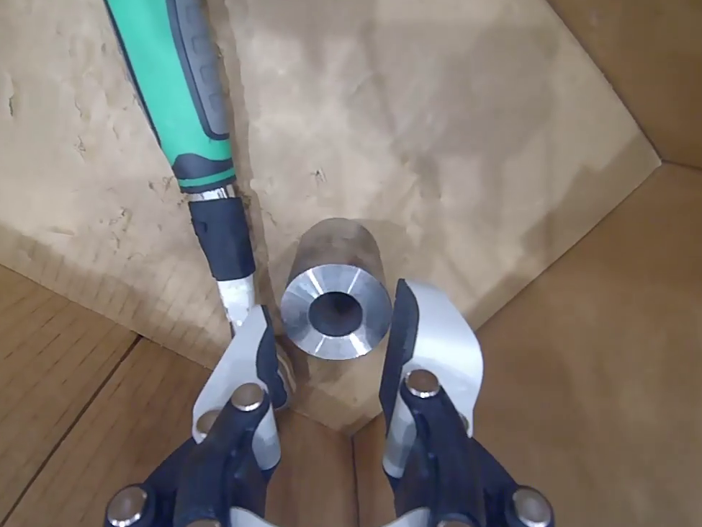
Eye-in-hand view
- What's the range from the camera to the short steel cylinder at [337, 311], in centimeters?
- 12.7 cm.
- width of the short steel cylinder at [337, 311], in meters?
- 0.036 m.
